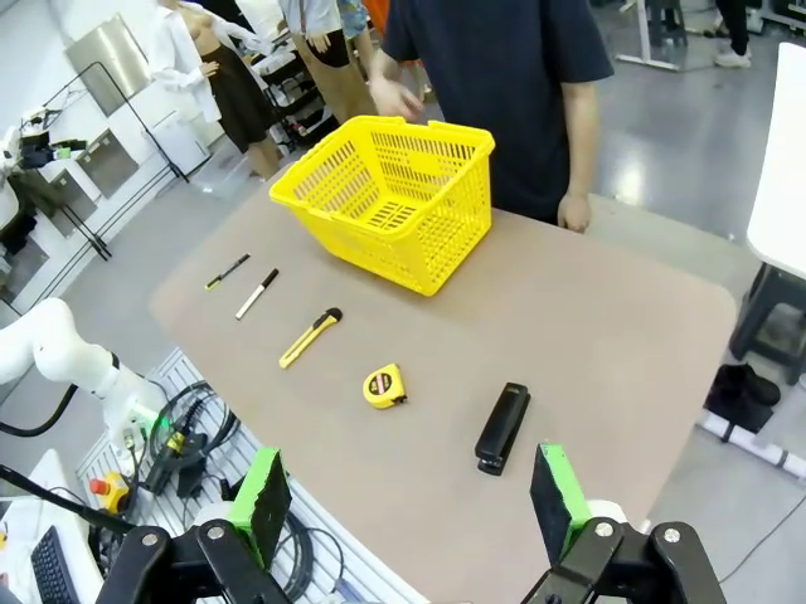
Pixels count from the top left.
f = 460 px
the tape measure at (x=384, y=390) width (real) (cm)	6.0
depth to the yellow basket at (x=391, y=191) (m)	0.954
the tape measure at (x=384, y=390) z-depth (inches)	25.9
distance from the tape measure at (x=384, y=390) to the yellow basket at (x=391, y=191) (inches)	18.7
